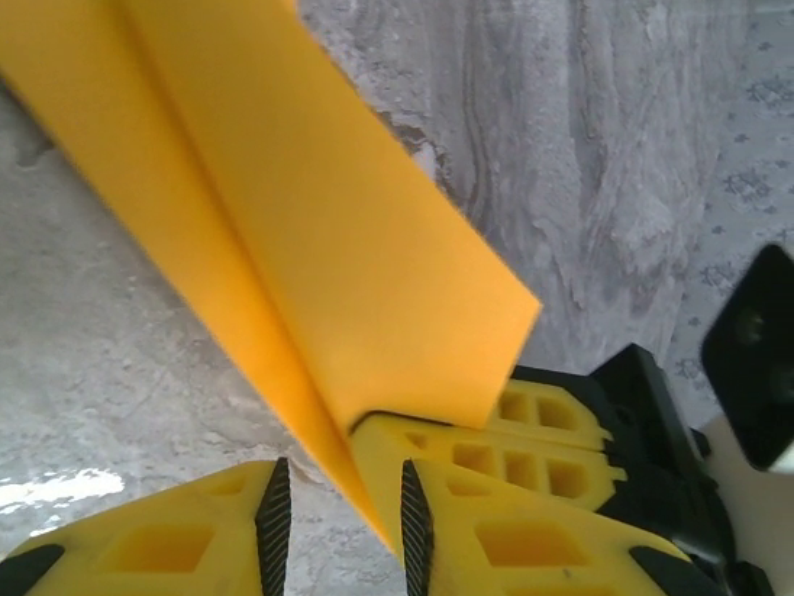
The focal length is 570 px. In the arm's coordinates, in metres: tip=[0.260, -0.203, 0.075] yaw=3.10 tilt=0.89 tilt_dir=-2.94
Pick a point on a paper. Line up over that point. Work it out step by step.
Paper: at (303, 205)
Where the gripper would land: (137, 381)
Offset right in the picture ~ 0.018 m
Offset up in the picture ~ 0.042 m
Picture right, in the arm's axes = (cos(yaw), sin(yaw)) = (cos(3.10), sin(3.10)) = (-0.999, 0.042)
Picture up, in the arm's axes = (-sin(yaw), cos(yaw)) = (-0.042, -0.999)
Move = offset right * picture right + offset up * picture up = 0.018 * (-0.999, 0.042) + 0.042 * (-0.042, -0.999) = (-0.020, -0.041) m
Target = tip + move = (0.260, -0.203) + (-0.020, -0.041) = (0.240, -0.244) m
Length of the move = sqrt((-0.020)**2 + (-0.041)**2) = 0.046 m
Lined up to begin with (within 0.02 m)? 0.046 >= 0.02, so no
